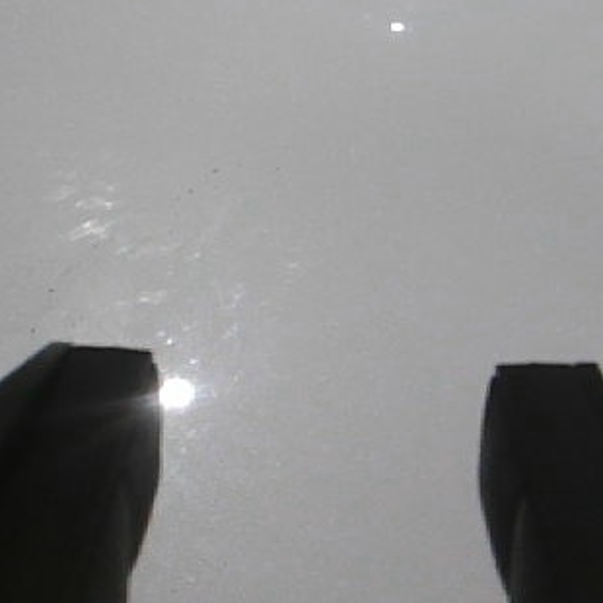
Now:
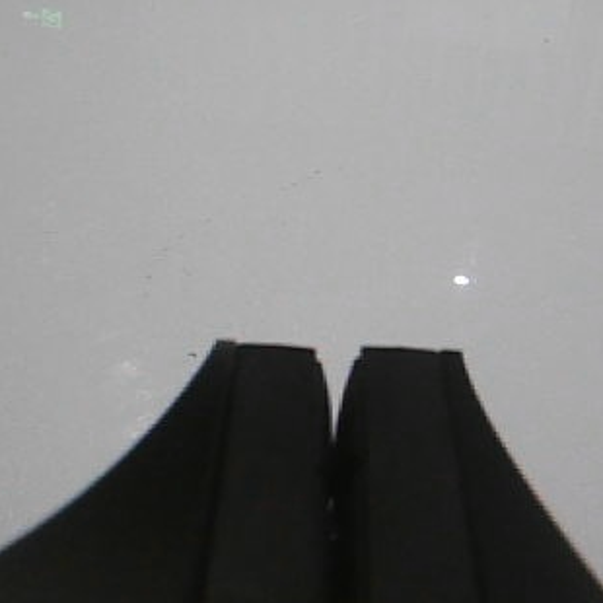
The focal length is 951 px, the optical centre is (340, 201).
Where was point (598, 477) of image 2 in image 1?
[460, 575]
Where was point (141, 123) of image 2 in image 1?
[26, 96]
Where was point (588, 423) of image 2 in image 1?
[458, 508]
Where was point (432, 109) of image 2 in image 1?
[342, 71]
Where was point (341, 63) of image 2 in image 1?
out of view
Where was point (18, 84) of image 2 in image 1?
out of view
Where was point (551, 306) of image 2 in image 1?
[438, 355]
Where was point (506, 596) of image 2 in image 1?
on the gripper
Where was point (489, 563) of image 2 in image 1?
on the gripper
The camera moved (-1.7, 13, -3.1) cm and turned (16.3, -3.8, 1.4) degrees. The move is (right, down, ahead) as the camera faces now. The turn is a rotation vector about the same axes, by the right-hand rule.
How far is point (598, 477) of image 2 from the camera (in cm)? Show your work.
Same point in image 1: (460, 575)
Lens distortion: small
Without the rotation = (460, 575) rotated by (-16.3, 3.8, -1.4) degrees = (567, 941)
Disparity in y = 941 - 477 = 464 px
Pixels from centre = 941 - 201 = 740 px
Depth = (focal length * move down - pixels from centre * move ahead) / disparity = (951 * 13 - 740 * (-3.1)) / 464 = (12363 - (-2294)) / 464 = 14657 / 464 = 31.6 cm
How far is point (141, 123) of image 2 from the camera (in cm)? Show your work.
Same point in image 1: (26, 96)
Lens distortion: small
Without the rotation = (26, 96) rotated by (-16.3, 3.8, -1.4) degrees = (93, 375)
Disparity in y = 375 - 123 = 252 px
Pixels from centre = 375 - 201 = 174 px
Depth = (focal length * move down - pixels from centre * move ahead) / disparity = (951 * 13 - 174 * (-3.1)) / 252 = (12363 - (-539.4)) / 252 = 12902.4 / 252 = 51.2 cm
